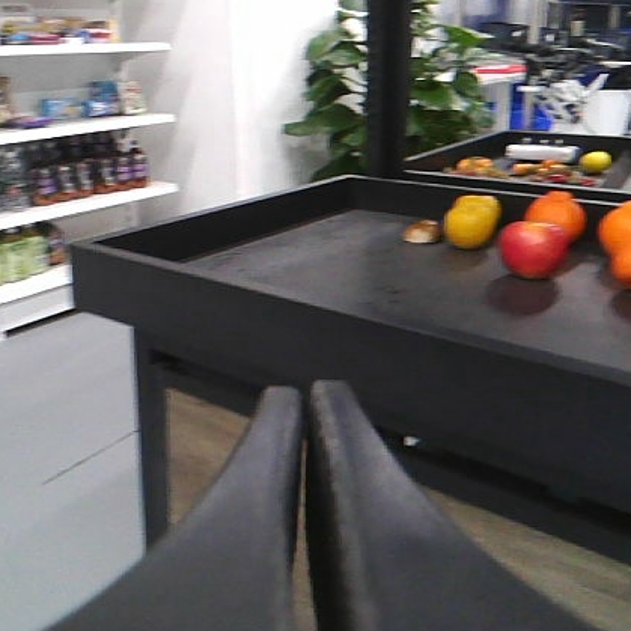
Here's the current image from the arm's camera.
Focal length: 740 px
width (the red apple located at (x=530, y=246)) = 0.1 m
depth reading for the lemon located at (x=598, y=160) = 1.9 m
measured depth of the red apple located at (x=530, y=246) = 1.1 m
